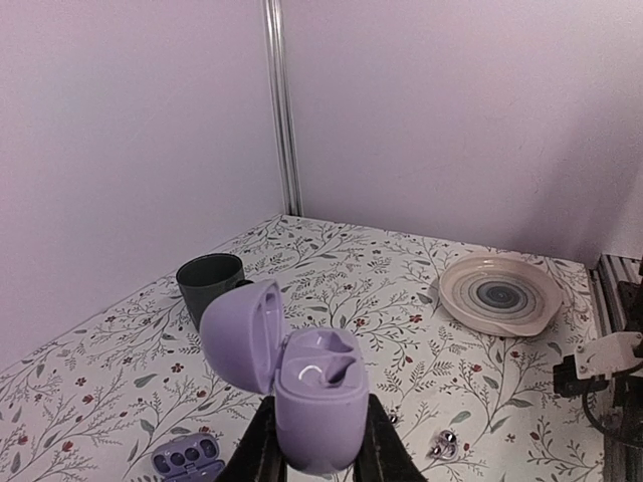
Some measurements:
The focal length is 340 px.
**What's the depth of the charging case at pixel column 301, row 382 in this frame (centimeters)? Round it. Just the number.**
7

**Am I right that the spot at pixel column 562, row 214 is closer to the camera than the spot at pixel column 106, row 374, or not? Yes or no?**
No.

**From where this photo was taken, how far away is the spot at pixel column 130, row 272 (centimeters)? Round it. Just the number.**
54

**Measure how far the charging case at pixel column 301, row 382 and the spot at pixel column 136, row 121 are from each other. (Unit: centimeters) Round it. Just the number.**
58

